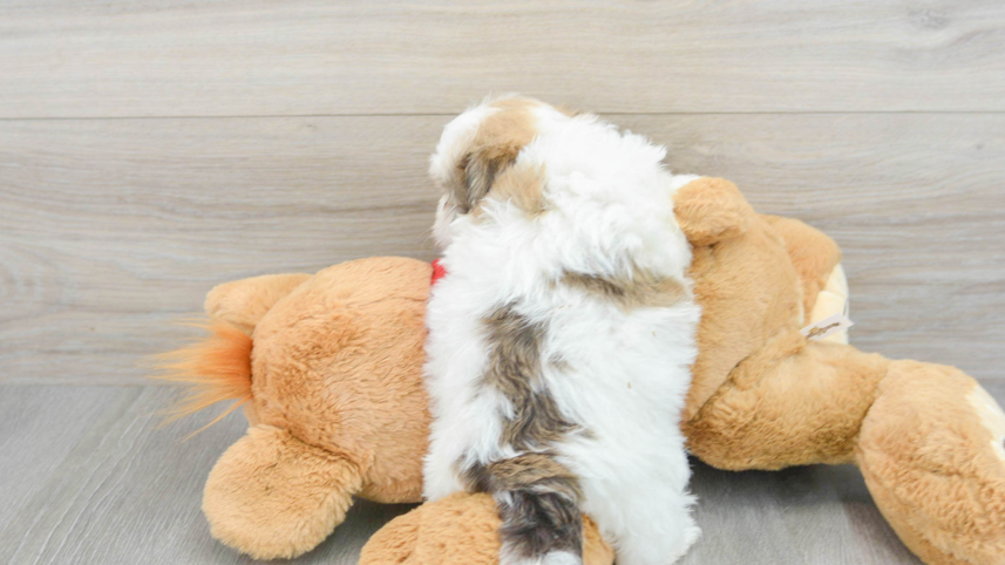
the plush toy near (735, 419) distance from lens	0.604 m.
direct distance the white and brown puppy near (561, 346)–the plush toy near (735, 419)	0.131 m.
